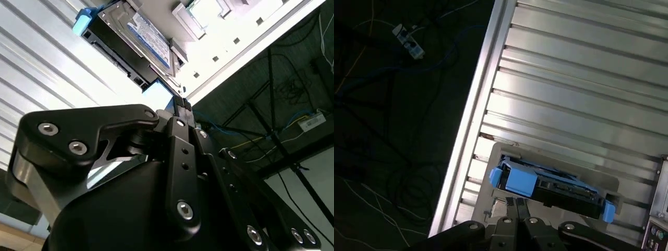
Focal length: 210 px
**What's the distance between the point at (595, 156) and the disk seen at (553, 187)? [mm]**
approx. 186 mm

**Estimate the distance from the camera to the disk seen at (553, 187). [mm]**
approx. 198 mm

**camera to the shallow grey holder seen at (503, 149) distance pls
[mm]**
approx. 340 mm

